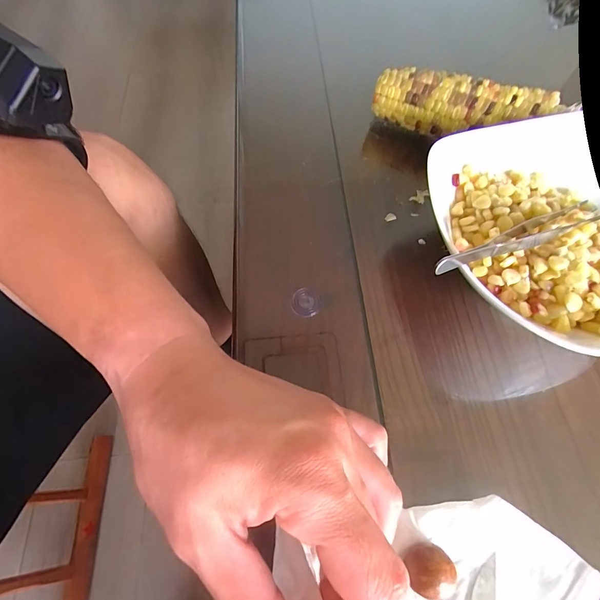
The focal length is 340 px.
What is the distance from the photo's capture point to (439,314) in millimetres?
255

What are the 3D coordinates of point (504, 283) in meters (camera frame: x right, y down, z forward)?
(0.133, -0.011, 0.222)

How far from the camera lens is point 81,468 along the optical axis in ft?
2.13

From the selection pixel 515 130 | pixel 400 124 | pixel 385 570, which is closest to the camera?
pixel 385 570

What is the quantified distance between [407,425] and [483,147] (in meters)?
0.21

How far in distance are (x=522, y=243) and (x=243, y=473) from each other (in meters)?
0.20

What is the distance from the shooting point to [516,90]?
0.911 feet

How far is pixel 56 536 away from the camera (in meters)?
0.62

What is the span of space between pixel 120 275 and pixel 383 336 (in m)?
0.17

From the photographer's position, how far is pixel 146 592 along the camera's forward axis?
1.898 ft

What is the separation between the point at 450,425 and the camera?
219 mm

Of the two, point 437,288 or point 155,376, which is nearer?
point 155,376

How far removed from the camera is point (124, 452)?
652mm

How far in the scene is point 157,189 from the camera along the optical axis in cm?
29.7

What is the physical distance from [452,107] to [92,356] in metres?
0.32

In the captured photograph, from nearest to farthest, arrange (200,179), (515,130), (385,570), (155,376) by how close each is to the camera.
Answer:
(385,570), (155,376), (515,130), (200,179)

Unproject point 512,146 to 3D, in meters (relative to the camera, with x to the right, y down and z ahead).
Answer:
(0.164, -0.118, 0.264)

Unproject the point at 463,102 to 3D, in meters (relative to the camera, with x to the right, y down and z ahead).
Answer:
(0.137, -0.165, 0.285)

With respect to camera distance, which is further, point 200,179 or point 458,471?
point 200,179

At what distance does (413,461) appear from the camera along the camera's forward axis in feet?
0.68

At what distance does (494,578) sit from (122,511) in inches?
26.44

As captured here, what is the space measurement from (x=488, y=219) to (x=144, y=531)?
2.431 ft

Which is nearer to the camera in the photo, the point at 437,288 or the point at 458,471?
the point at 458,471
